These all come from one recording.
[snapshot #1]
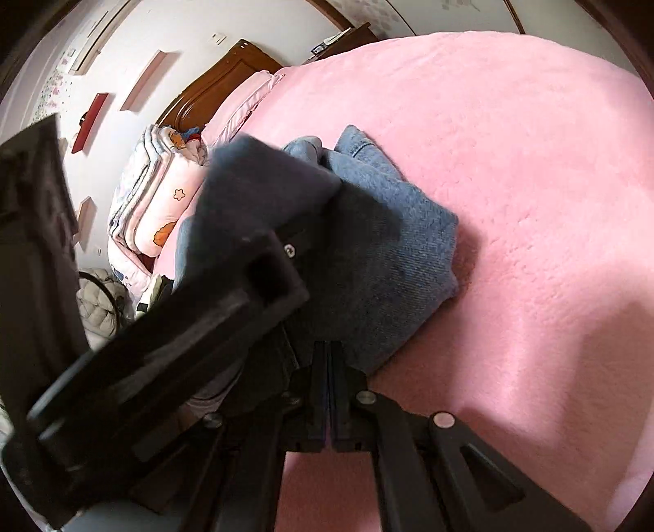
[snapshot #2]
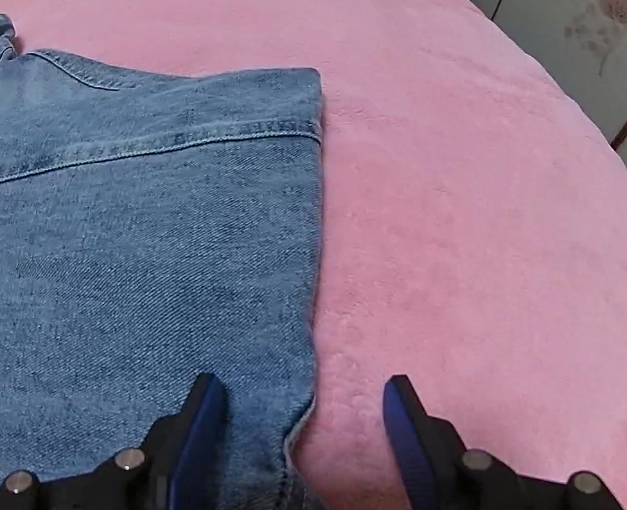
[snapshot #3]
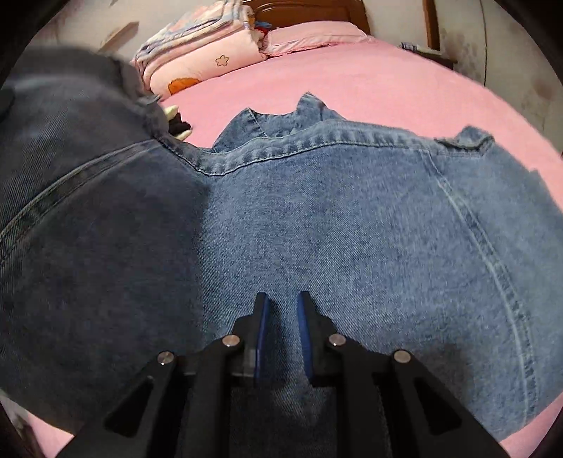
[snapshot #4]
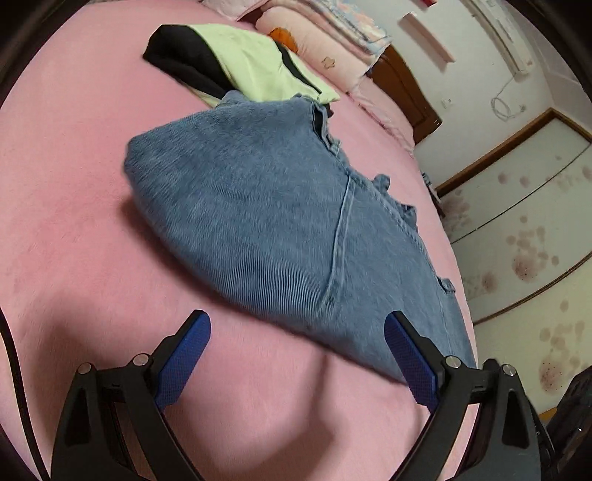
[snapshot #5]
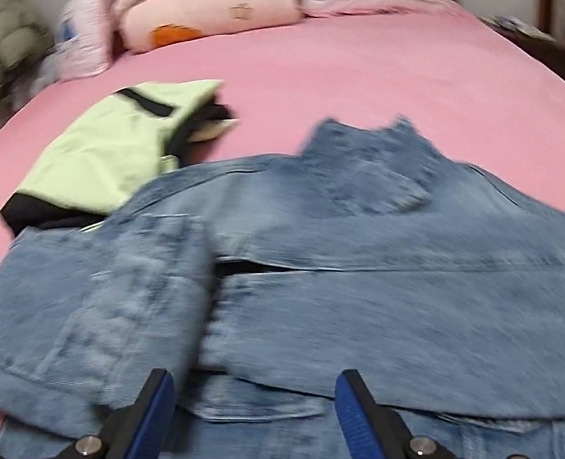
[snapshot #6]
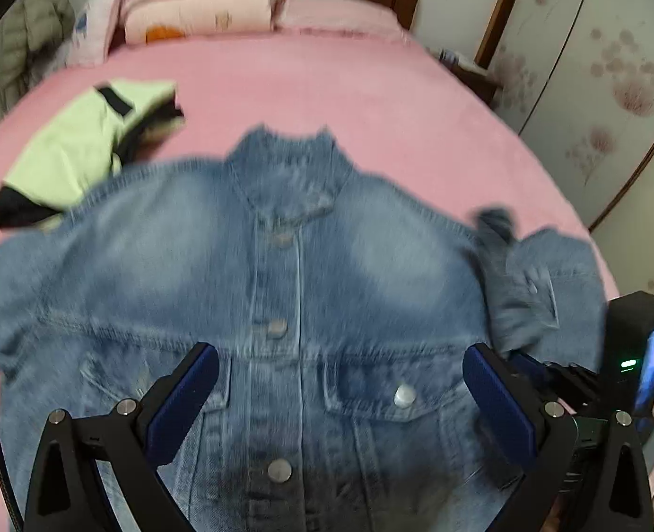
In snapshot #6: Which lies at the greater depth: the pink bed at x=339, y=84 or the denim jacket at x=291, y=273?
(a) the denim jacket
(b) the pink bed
b
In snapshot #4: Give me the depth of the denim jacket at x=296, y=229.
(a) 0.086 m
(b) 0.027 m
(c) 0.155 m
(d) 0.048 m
c
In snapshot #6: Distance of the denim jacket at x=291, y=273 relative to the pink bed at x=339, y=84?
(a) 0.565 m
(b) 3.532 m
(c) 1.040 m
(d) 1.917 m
a
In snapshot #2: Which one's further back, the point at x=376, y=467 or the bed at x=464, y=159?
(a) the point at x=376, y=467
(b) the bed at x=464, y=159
b
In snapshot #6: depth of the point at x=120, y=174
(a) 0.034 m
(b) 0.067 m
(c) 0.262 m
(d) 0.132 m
c
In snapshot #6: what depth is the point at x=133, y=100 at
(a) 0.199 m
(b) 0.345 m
b
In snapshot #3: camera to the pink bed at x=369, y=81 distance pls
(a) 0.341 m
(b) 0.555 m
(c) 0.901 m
a
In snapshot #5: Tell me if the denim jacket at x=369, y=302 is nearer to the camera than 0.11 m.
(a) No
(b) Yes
a
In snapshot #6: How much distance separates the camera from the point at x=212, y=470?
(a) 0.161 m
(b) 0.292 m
a
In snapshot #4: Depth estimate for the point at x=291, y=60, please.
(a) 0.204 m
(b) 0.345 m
b
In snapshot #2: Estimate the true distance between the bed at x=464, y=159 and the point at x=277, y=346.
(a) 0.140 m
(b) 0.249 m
a
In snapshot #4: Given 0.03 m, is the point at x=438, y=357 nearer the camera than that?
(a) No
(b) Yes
a
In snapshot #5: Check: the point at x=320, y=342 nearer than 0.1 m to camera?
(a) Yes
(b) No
b
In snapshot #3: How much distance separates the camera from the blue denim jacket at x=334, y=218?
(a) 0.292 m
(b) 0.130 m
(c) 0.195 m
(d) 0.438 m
b
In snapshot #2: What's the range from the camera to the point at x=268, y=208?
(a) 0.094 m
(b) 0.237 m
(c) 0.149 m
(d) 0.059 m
c
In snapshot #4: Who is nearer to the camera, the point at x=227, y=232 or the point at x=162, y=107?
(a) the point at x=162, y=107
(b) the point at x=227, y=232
b
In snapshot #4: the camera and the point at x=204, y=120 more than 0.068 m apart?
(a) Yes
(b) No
a
